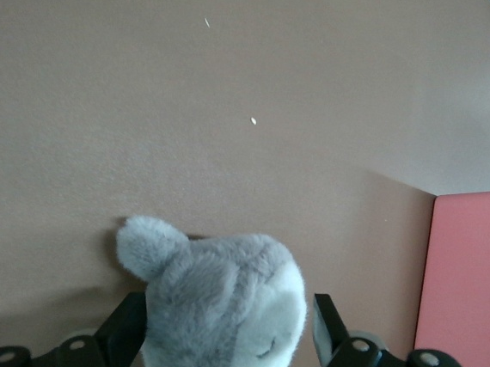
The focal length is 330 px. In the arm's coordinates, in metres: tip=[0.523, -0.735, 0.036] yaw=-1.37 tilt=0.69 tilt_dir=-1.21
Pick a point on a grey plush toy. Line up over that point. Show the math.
Grey plush toy: pixel (222, 300)
Spot straight below the gripper: (229, 317)
Offset right in the image ≈ -0.016 m
Offset up in the image ≈ 0.016 m
Image right, in the arm's axes = (cos(yaw), sin(yaw)) = (cos(-1.37), sin(-1.37)) = (0.199, -0.980)
Image up, in the arm's axes = (-sin(yaw), cos(yaw)) = (0.980, 0.199)
Move = offset right × image right + offset up × image up = -0.016 × (0.199, -0.980) + 0.016 × (0.980, 0.199) = (0.012, 0.019) m
Goal = tip + move = (0.523, -0.735) + (0.012, 0.019) = (0.535, -0.716) m
Length of the move = √(0.012² + 0.019²) = 0.022 m
Lined up before moving (within 0.02 m)? 0.022 ≥ 0.02, so no
